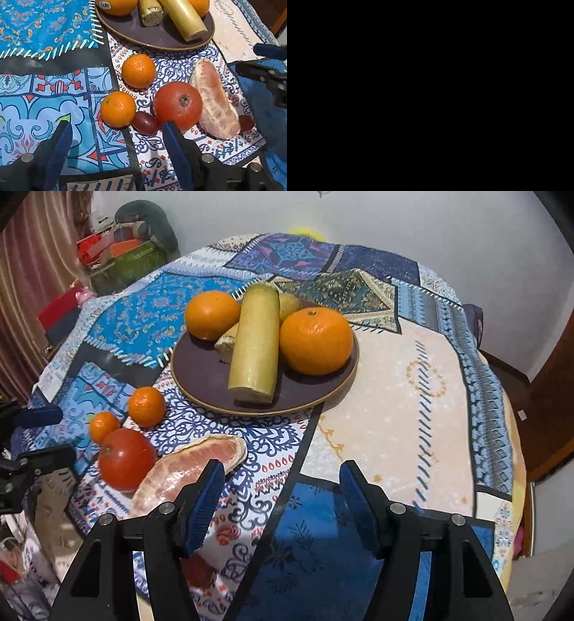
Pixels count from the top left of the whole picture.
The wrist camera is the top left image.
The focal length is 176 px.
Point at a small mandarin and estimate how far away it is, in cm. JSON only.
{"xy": [118, 109], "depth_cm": 15.1}
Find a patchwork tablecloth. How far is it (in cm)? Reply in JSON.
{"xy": [27, 23], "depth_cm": 22.5}
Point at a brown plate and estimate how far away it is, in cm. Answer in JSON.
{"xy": [118, 29], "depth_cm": 23.1}
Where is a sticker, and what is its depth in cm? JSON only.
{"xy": [105, 4], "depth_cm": 22.1}
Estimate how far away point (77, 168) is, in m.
0.139
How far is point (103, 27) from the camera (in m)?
0.232
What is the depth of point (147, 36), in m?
0.233
